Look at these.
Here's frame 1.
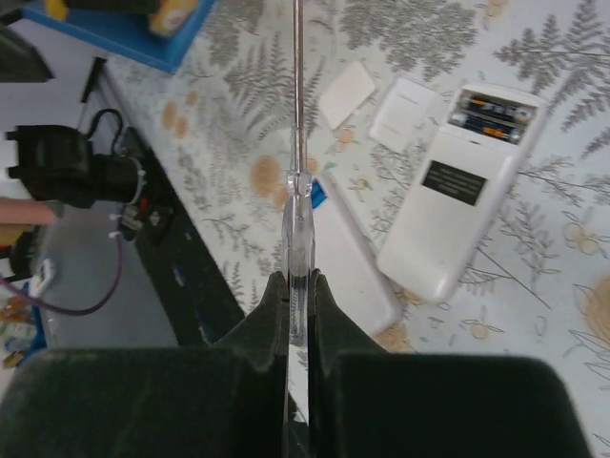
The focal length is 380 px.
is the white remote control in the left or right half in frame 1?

right

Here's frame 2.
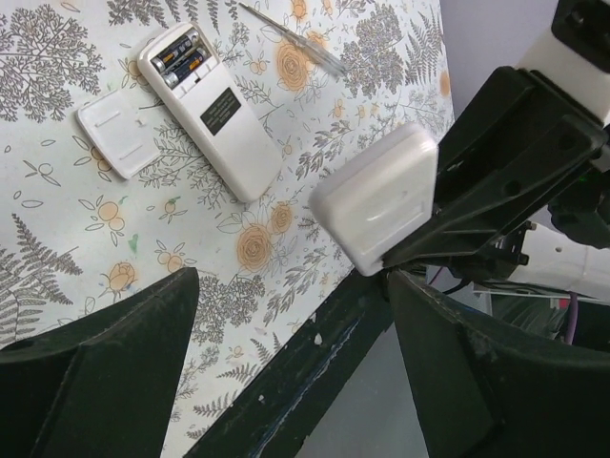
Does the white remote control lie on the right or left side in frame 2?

left

